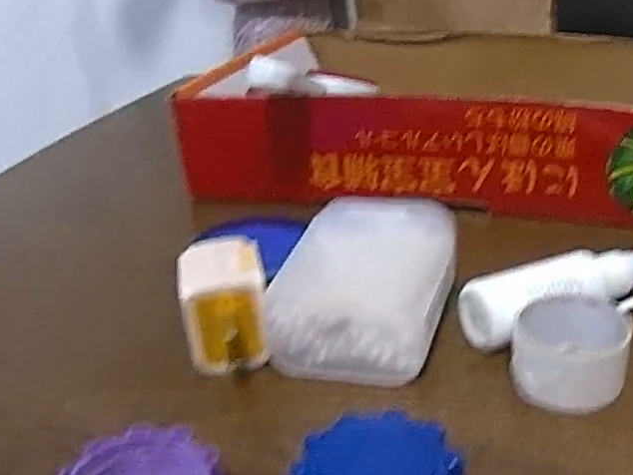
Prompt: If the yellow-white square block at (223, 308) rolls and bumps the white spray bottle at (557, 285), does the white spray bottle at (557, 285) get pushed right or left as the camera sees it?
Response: right

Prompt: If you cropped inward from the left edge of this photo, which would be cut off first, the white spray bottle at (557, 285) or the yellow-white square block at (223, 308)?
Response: the yellow-white square block

